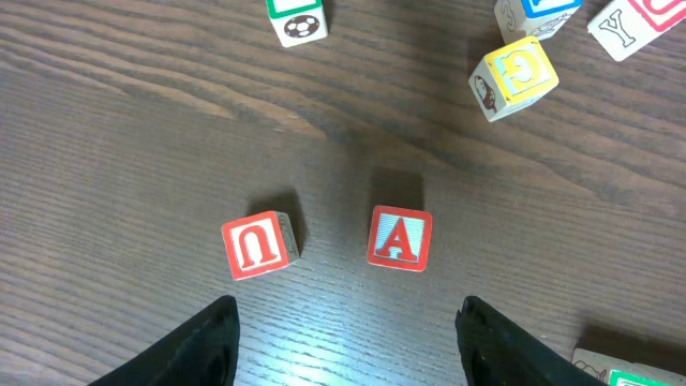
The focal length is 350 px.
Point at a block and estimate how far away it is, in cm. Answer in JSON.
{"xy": [401, 225], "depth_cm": 17.6}
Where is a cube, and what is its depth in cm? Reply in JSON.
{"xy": [512, 78], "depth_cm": 18.0}
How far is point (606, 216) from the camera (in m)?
0.199
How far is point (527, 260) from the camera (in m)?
0.199
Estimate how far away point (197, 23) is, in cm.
22.9
